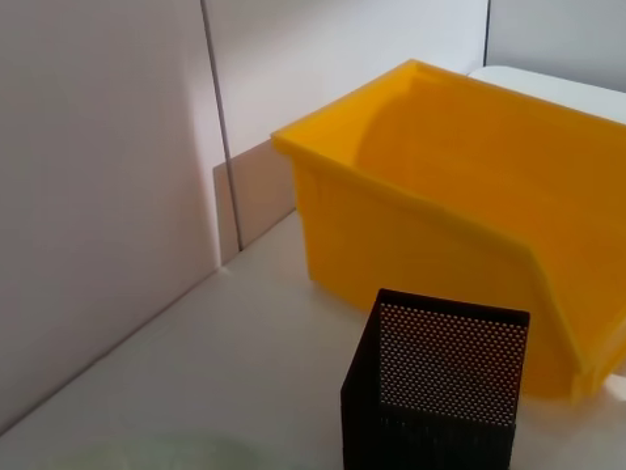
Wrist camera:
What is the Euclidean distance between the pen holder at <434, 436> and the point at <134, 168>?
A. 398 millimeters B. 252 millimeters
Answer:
B. 252 millimeters
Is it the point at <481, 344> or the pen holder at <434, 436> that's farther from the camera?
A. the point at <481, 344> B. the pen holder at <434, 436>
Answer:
A. the point at <481, 344>
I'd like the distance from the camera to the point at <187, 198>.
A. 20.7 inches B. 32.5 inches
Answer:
A. 20.7 inches
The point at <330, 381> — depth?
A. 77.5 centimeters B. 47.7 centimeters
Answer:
B. 47.7 centimeters
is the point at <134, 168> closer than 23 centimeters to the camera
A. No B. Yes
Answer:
A. No
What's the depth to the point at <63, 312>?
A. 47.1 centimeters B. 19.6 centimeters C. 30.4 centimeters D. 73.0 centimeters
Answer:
A. 47.1 centimeters
